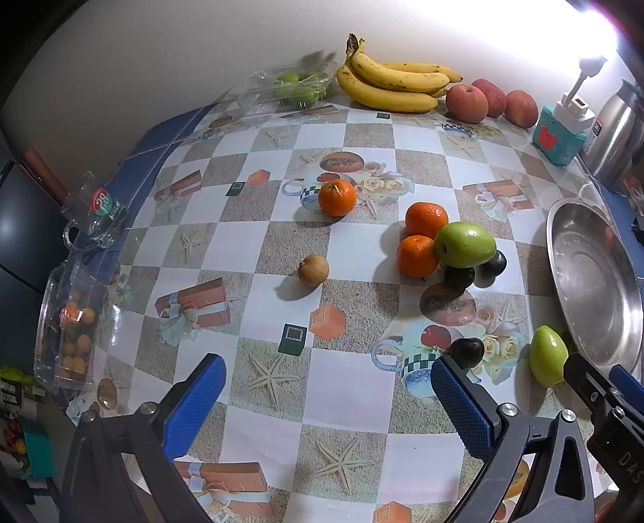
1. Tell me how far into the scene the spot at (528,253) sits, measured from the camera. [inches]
Roughly 7.8 inches from the viewpoint.
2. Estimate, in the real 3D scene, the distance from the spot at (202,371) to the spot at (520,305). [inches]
Looks like 10.0 inches.
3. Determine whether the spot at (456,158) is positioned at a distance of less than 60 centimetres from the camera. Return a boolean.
true
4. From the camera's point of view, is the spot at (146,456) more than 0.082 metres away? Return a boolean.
false
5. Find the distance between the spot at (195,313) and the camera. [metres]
0.218 metres, roughly.
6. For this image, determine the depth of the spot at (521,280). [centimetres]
About 18.9 centimetres from the camera.
